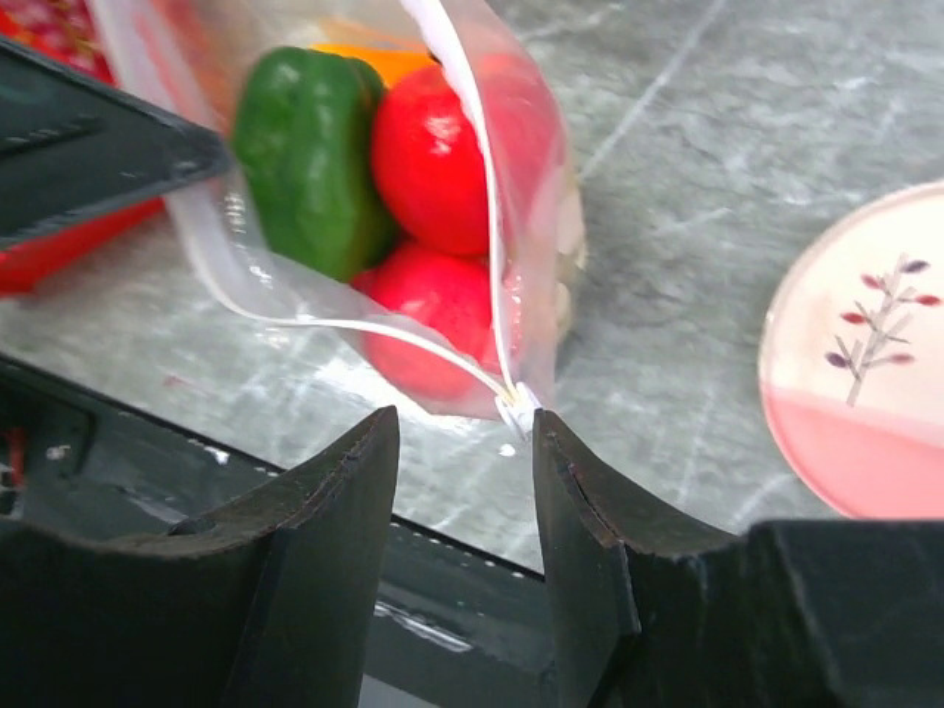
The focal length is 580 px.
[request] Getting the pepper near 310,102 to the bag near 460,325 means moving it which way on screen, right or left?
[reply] right
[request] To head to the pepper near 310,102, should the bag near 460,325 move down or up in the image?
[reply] up
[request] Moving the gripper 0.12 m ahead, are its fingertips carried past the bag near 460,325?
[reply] yes
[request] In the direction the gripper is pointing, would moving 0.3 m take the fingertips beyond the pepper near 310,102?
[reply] yes
